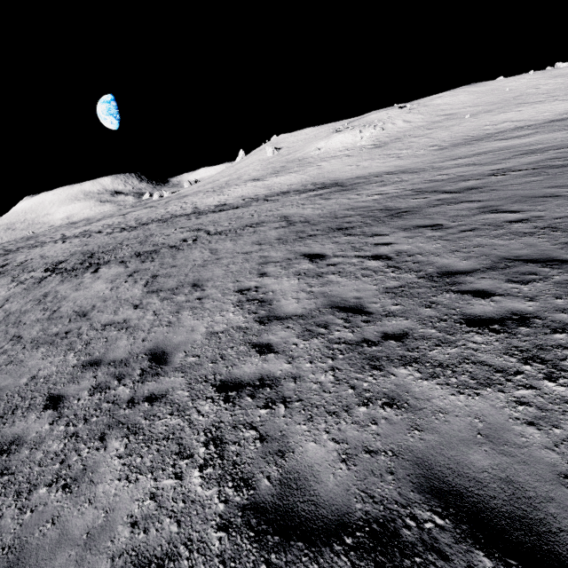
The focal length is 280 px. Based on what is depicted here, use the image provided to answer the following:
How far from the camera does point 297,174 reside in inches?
1618

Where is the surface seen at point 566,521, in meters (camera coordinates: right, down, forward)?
(2.07, 1.74, 2.08)

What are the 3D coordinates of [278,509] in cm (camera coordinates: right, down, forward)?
(-5, 212, 267)

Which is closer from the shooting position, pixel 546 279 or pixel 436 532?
pixel 436 532

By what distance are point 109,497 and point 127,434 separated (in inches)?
37.1

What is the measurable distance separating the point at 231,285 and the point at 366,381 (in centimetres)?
593

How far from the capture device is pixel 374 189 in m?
19.4

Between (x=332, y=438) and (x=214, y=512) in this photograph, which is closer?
(x=214, y=512)

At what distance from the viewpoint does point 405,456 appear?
2840mm

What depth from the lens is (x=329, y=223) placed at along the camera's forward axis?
535 inches

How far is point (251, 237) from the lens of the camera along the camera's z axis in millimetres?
14680

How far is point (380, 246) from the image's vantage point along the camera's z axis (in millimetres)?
9031

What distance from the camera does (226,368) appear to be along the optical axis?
5.01 metres

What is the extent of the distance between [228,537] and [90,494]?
1.95 m

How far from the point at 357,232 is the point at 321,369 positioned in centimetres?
777

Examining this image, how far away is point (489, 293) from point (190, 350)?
5.90 meters

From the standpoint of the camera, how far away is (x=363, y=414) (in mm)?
3434

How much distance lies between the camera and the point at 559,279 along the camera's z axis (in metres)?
5.09

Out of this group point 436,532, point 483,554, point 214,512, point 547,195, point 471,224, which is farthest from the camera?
point 547,195

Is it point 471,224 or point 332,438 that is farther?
point 471,224

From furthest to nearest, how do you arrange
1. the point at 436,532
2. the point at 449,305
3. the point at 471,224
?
the point at 471,224 → the point at 449,305 → the point at 436,532

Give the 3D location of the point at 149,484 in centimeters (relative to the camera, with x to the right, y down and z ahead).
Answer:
(-155, 230, 327)

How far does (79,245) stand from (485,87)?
71674 mm
